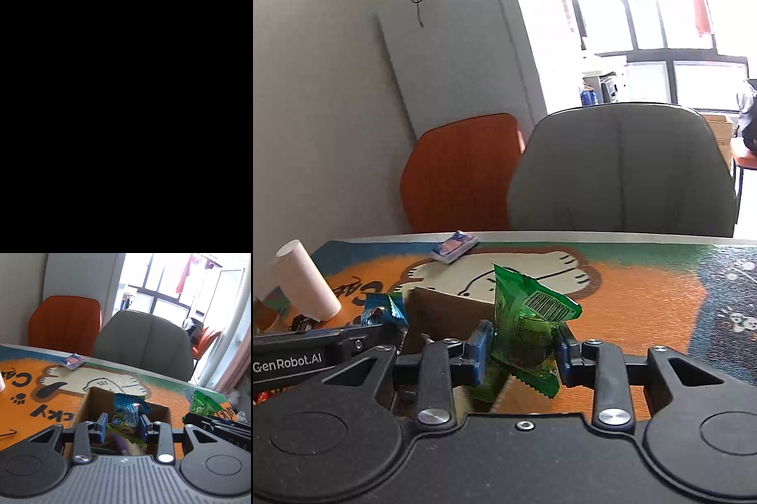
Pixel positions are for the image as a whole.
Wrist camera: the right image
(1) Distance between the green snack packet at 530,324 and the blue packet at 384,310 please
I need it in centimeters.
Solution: 10.8 centimeters
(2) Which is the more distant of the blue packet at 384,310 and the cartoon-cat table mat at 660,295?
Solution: the cartoon-cat table mat
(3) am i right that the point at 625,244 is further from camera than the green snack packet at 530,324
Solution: yes
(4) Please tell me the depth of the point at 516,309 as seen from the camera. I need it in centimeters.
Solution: 12.9 centimeters
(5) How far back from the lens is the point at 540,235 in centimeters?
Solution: 52.1 centimeters
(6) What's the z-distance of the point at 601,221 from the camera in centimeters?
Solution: 64.3 centimeters
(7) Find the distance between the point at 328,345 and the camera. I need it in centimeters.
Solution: 11.4 centimeters
